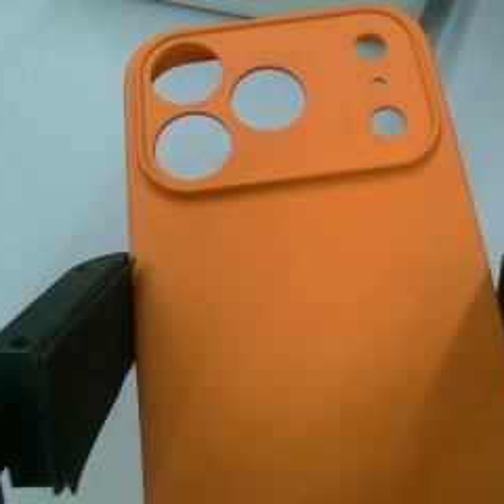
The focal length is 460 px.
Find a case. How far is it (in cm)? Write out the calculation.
Pixel: (313, 261)
Endpoints: (134, 272), (484, 253)
Size in pixels = sqrt((484 - 134)^2 + (272 - 253)^2) = 351 px
True size: about 6.8 cm
Depth = focal length * true size / size in pixels = 460 * 6.8 / 351 = 8.9 cm
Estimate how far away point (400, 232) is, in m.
0.09
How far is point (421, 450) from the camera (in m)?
0.08
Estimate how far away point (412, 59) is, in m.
0.10
